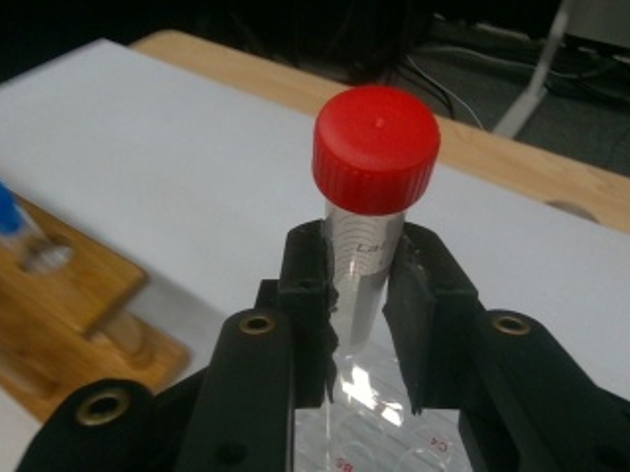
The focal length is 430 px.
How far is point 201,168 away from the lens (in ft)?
1.178

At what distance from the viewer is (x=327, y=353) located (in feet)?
0.262

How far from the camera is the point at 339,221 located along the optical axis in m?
0.072

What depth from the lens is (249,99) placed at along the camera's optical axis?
16.98 inches

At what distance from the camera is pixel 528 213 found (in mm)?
317

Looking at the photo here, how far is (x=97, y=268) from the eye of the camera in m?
0.181

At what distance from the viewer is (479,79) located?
1665 mm

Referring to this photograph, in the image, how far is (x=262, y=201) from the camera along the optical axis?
1.087ft

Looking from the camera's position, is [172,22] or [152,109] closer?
[152,109]

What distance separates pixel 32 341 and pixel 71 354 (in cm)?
2.7

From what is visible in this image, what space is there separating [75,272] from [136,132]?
249 mm

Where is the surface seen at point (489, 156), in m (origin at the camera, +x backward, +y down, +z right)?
(-0.395, -0.074, 0.161)

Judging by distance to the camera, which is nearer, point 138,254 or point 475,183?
point 138,254

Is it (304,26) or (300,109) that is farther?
(304,26)

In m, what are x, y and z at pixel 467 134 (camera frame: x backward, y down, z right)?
(-0.418, -0.100, 0.150)

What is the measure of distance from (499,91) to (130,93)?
1.513 m

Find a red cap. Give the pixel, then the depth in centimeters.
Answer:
(375,148), 5.5 centimeters
